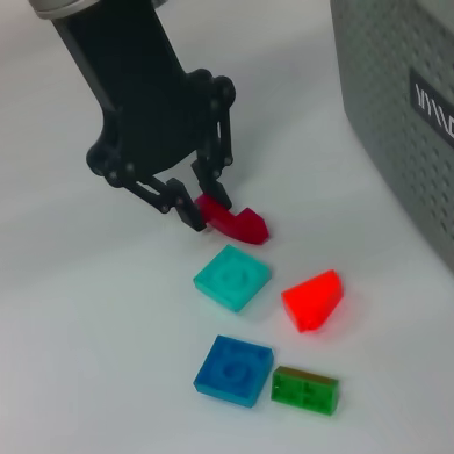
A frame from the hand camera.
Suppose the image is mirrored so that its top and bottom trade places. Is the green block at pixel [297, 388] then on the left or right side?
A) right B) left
A)

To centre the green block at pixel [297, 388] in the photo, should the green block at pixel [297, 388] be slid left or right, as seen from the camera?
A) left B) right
A)

